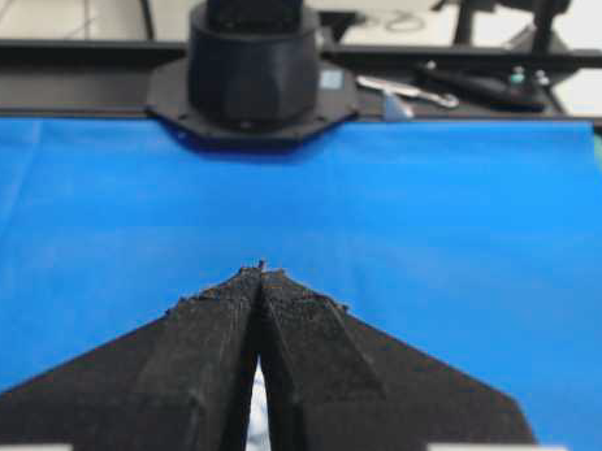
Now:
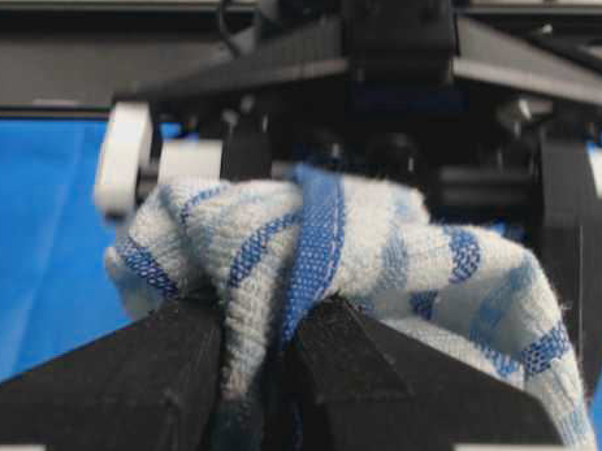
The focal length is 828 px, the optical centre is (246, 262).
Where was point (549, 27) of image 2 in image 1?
[433, 62]
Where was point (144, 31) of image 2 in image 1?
[95, 63]
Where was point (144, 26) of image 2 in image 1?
[95, 59]
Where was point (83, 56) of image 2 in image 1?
[41, 79]
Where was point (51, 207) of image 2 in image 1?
[13, 176]
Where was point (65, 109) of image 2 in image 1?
[26, 112]
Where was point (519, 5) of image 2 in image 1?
[408, 47]
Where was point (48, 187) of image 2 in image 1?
[11, 164]
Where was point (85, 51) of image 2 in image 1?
[43, 75]
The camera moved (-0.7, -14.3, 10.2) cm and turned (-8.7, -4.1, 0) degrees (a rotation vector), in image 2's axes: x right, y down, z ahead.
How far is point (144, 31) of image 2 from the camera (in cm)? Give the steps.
Match in image 1: (95, 63)
Lens distortion: small
With the camera's turn undone = (95, 63) rotated by (8.7, 4.1, 0) degrees = (150, -73)
Disparity in y = -73 - 31 = -104 px
Pixels from centre = -73 - 262 = -335 px
Depth = (focal length · move down - pixels from centre · move ahead) / disparity = (828 · (-14.3) - (-335) · 10.2) / (-104) = (-11840.4 - (-3417)) / (-104) = -8423.4 / (-104) = 81.0 cm
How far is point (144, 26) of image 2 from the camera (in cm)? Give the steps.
Match in image 1: (95, 59)
Lens distortion: small
With the camera's turn undone = (95, 59) rotated by (8.7, 4.1, 0) degrees = (150, -78)
Disparity in y = -78 - 26 = -104 px
Pixels from centre = -78 - 262 = -340 px
Depth = (focal length · move down - pixels from centre · move ahead) / disparity = (828 · (-14.3) - (-340) · 10.2) / (-104) = (-11840.4 - (-3468)) / (-104) = -8372.4 / (-104) = 80.5 cm
